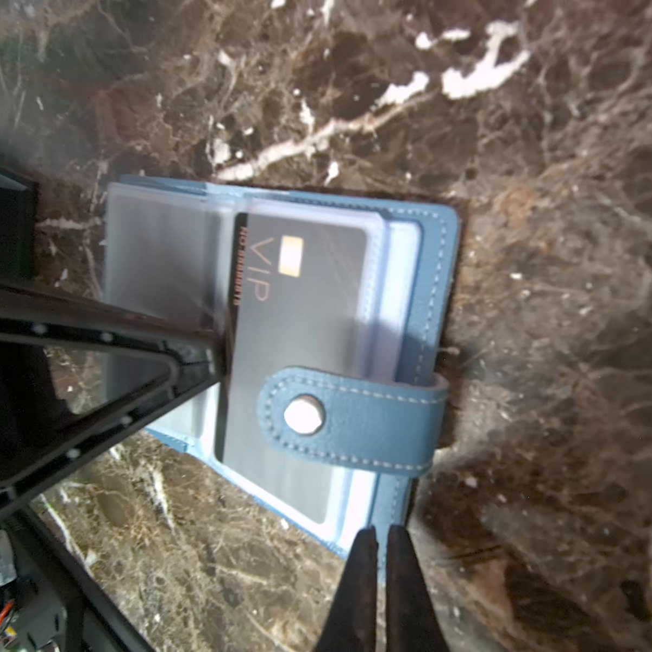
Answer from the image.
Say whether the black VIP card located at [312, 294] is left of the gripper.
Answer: yes
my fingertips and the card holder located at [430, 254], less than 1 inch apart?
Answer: no
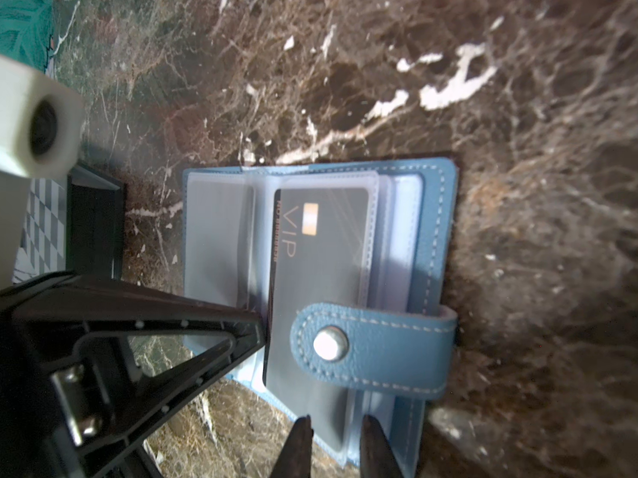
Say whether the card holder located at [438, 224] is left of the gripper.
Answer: no
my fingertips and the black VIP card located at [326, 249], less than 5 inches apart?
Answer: yes
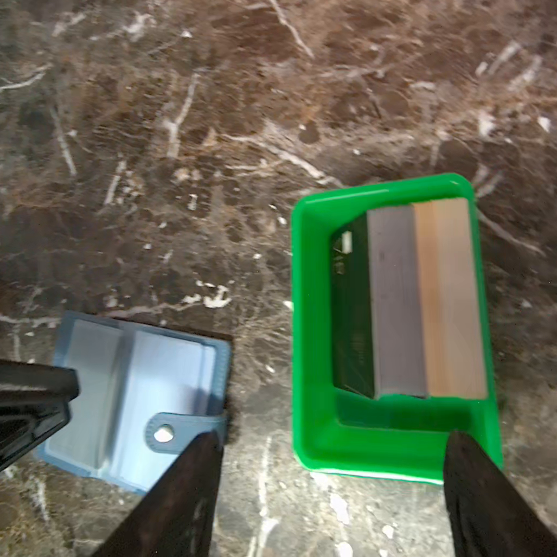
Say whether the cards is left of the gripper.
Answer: no
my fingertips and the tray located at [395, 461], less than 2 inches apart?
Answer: no
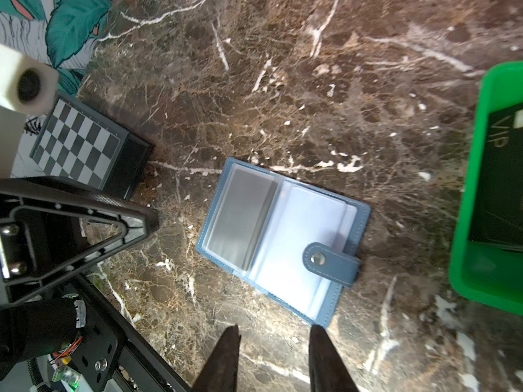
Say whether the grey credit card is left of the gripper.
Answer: yes
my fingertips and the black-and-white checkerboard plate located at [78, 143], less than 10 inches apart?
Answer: no
